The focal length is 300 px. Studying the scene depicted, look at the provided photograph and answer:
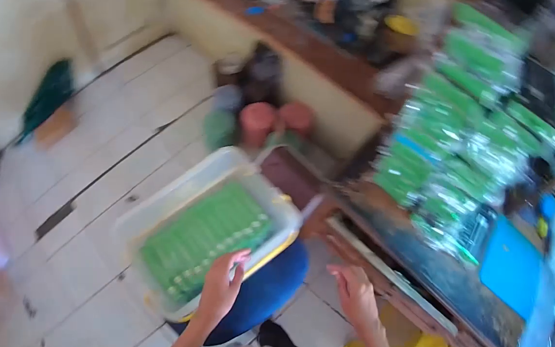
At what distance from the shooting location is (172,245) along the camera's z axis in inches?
27.45

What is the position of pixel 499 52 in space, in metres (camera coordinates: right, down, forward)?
(0.280, -0.140, 0.273)

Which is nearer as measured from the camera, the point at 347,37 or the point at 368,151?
the point at 368,151

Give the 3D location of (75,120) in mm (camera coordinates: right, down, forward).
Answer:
(-1093, -265, 1332)

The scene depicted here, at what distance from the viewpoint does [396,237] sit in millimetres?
563

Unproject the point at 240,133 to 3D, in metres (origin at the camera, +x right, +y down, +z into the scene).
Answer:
(-0.169, -0.183, 1.362)

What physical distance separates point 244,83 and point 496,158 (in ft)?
4.078

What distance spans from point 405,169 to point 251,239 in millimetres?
397

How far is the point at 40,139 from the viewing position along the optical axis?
1.192m

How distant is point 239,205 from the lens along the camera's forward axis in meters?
0.742

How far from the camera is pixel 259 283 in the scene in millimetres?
725

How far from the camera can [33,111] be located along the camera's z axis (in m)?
1.138

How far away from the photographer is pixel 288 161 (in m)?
1.013

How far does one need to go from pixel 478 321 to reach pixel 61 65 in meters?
1.959

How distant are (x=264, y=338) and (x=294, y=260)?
43.7 cm

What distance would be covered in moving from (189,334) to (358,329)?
10.75 inches

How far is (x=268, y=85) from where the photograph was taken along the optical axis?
1.399 meters

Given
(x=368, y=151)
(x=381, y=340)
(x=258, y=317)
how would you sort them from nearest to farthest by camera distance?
(x=381, y=340) → (x=368, y=151) → (x=258, y=317)

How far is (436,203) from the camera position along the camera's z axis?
53.7 centimetres

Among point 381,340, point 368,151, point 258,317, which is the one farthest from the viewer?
point 258,317

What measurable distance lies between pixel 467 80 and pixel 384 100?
38.4 centimetres

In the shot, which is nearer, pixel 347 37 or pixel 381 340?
pixel 381 340
